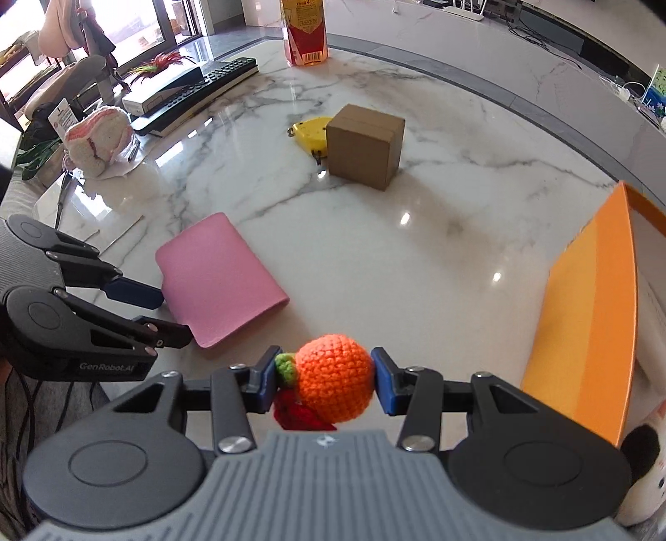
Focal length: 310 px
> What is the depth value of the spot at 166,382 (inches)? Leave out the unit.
3.1
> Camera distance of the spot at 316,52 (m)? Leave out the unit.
0.400
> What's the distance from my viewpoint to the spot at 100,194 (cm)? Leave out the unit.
30.7
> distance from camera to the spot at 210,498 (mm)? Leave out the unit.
39
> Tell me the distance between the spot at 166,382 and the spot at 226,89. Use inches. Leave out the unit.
18.1
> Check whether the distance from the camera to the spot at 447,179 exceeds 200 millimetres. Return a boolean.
true
